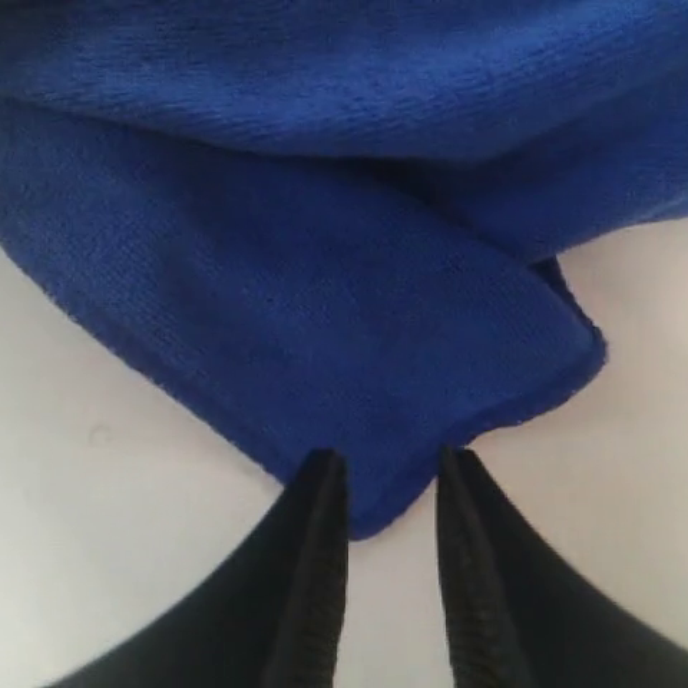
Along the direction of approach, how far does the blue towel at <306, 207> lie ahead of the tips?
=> 3.7 centimetres
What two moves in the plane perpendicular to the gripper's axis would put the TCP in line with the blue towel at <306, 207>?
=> 1.7 centimetres left / 4.2 centimetres up
